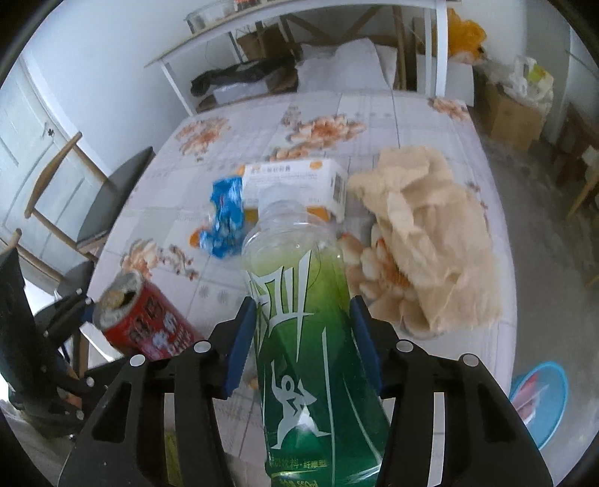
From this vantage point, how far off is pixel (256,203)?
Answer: 0.224 metres
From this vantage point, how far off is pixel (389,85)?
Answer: 0.931 metres
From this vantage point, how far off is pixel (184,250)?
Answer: 0.251 metres
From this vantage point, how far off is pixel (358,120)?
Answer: 0.308 metres
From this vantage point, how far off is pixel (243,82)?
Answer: 0.803 metres
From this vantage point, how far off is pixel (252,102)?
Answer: 0.448 metres
